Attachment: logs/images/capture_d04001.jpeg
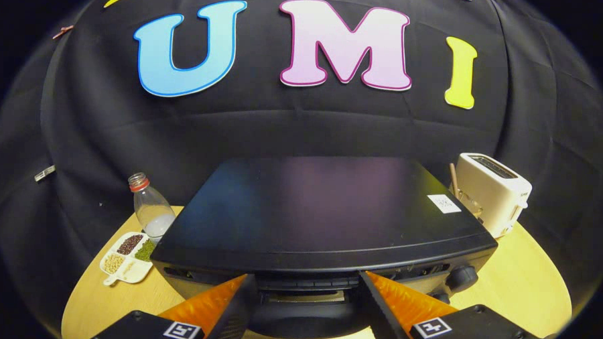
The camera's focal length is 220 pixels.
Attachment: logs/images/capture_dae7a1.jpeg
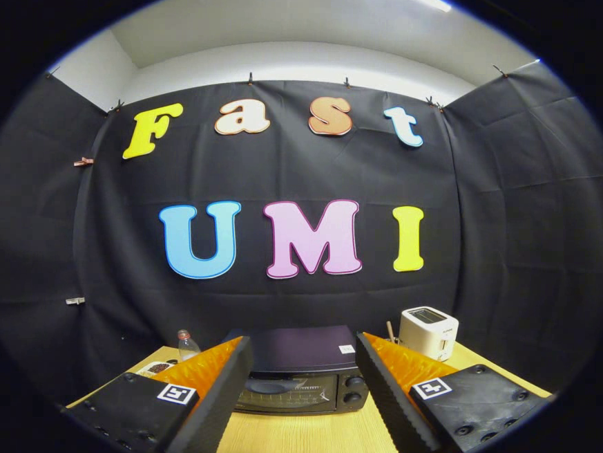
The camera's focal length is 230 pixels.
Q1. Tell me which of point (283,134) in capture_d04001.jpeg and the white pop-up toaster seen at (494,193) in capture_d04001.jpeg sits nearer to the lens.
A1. white pop-up toaster seen at (494,193) in capture_d04001.jpeg

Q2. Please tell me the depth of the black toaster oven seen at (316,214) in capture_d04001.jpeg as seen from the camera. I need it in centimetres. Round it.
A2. 20

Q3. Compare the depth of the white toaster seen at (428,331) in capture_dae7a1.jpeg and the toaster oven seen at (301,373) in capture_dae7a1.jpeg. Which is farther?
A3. white toaster

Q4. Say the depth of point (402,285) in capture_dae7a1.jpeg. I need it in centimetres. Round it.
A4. 85

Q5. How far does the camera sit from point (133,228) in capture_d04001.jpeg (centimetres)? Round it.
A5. 42

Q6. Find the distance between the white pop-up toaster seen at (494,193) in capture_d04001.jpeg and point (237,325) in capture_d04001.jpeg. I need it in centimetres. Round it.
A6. 51

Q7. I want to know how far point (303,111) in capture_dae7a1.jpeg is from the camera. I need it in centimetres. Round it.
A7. 91

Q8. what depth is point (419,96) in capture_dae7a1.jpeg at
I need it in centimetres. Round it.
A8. 101

